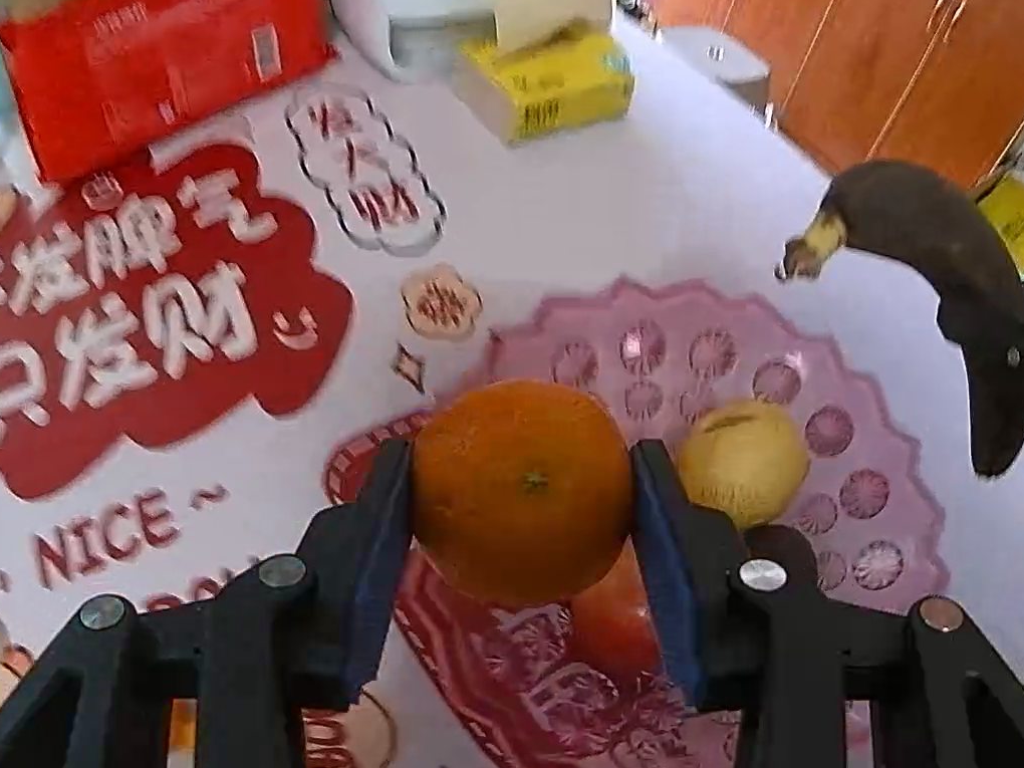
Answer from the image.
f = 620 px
<question>wondering how long the yellow tissue box @ (574, 80) is</question>
<answer>Roughly 6.0 in.</answer>
